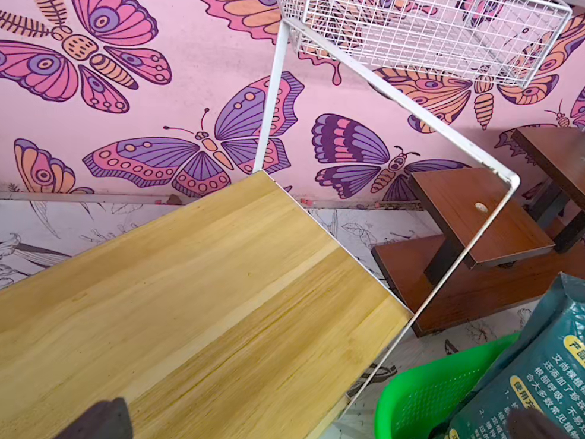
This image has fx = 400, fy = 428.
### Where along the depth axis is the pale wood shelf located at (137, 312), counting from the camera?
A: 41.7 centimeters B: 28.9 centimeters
B

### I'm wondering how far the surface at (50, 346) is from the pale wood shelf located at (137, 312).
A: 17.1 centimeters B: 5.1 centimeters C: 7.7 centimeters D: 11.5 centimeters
B

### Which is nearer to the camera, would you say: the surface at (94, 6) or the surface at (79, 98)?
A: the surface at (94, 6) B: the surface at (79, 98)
A

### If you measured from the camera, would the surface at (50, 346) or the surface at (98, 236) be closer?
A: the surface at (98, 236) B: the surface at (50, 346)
B

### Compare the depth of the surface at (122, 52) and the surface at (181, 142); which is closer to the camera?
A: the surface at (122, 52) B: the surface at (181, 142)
A

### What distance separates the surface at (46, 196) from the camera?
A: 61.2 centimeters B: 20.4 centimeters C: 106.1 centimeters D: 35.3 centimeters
A

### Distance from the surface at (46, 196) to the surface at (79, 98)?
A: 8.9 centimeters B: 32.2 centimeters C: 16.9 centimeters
C

